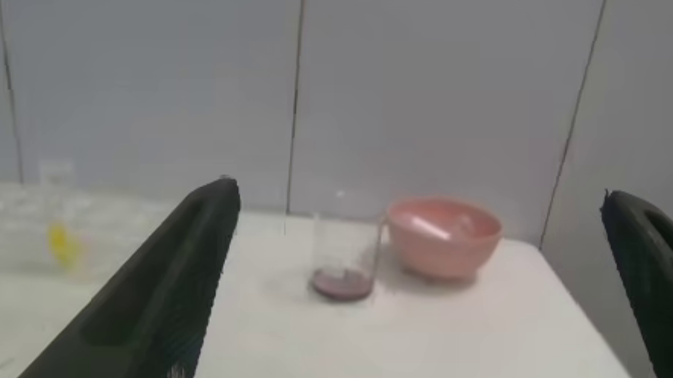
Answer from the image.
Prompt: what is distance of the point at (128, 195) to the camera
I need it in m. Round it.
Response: I'd say 0.78 m.

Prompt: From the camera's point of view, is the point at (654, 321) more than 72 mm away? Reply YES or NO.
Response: YES

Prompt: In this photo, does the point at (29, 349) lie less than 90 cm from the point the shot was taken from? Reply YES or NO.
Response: YES

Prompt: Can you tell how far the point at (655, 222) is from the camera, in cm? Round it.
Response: The camera is 10 cm from the point at (655, 222).

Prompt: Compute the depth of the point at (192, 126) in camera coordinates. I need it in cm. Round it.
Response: Somewhere near 75 cm.

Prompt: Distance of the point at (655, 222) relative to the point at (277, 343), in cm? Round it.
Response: Somewhere around 40 cm.

